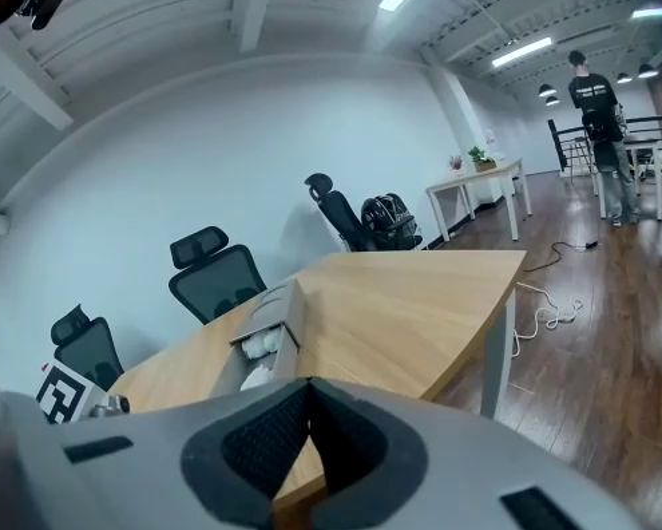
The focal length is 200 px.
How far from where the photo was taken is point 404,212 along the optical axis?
5.127ft

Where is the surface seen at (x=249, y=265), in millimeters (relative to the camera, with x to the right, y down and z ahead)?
(-516, -1, 1215)

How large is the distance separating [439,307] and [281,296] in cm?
32.3

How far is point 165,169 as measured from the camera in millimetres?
1251

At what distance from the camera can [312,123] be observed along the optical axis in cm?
178.4

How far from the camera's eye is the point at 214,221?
1447 mm

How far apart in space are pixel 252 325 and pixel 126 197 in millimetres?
1785

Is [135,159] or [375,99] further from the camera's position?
[375,99]

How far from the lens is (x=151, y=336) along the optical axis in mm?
1207

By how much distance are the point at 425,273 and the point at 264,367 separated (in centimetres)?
36.5

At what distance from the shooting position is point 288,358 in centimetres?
27.8

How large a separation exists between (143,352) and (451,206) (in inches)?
153.76

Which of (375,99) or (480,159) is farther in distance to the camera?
(375,99)

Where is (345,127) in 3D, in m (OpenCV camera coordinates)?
(0.179, -1.445, 1.943)

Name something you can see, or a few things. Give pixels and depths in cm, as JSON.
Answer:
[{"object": "box", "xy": [261, 324], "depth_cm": 33.9}]

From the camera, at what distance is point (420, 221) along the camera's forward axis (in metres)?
2.389

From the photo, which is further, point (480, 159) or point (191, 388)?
point (480, 159)

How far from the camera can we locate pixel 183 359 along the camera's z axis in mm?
493
